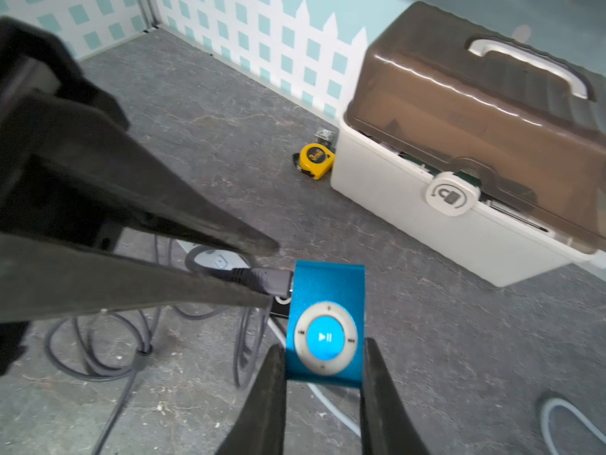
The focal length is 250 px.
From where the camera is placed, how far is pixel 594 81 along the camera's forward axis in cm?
26.1

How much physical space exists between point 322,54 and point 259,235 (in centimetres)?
49.2

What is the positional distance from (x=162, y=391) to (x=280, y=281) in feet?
0.912

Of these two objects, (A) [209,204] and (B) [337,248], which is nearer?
(A) [209,204]

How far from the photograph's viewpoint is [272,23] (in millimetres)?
499

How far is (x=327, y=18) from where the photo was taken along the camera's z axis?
435 mm

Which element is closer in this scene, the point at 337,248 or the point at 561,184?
the point at 561,184

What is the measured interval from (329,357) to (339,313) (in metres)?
0.014

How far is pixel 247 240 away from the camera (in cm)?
10.2

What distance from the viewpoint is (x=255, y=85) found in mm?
555

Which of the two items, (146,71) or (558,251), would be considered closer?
(558,251)

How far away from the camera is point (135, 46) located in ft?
1.914

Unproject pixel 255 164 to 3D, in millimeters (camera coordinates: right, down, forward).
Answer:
(-82, -104, 453)

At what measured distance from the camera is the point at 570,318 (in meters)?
0.365

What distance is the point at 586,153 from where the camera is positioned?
0.207 meters

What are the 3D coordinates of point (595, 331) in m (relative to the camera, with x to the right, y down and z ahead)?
(0.437, 0.144, 0.360)

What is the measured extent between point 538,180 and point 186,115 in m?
0.546

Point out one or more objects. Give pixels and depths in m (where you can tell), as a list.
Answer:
- dark grey cable plug [273, 281]
- yellow tape measure [315, 159]: 0.436 m
